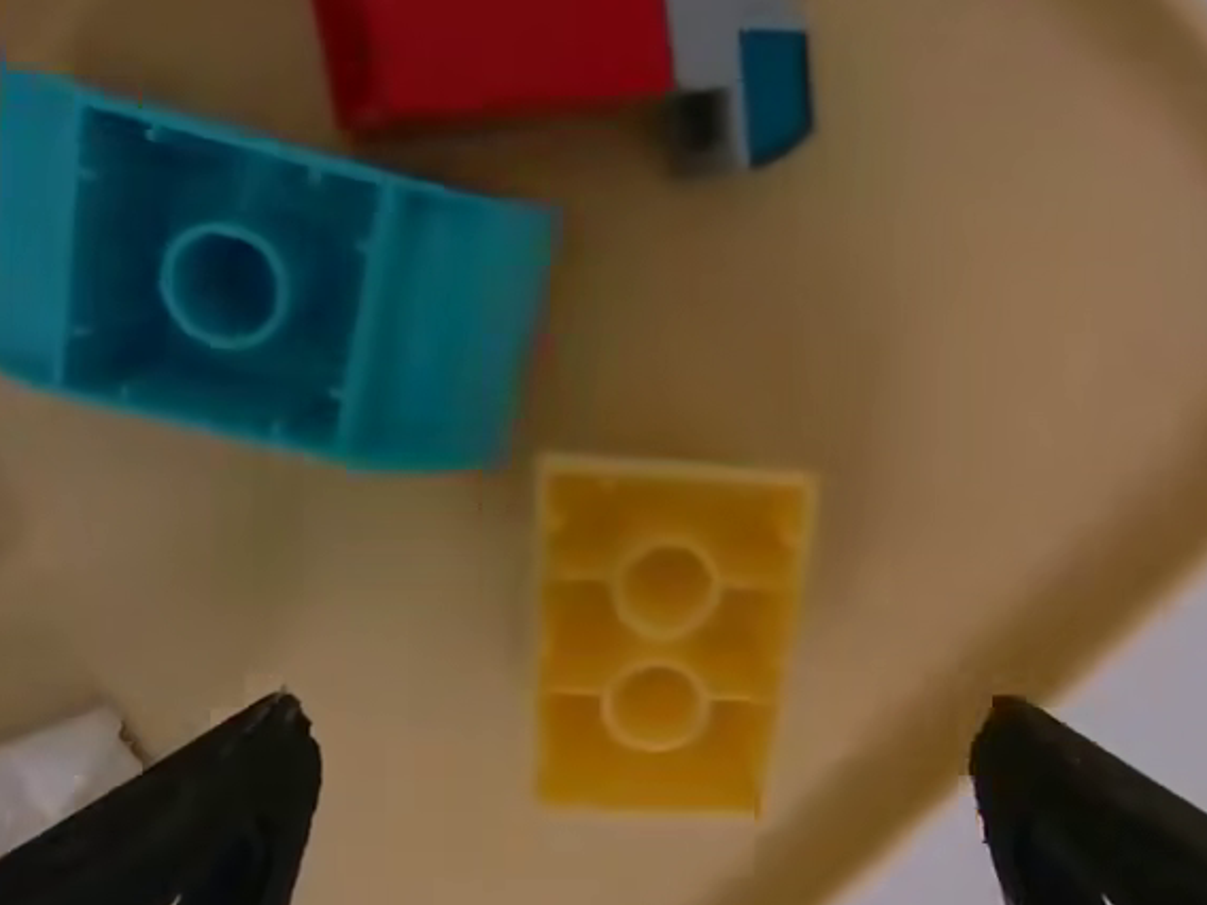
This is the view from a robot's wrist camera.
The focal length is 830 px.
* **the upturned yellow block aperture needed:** 0.03 metres
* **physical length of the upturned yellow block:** 0.04 metres
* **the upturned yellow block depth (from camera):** 0.10 metres
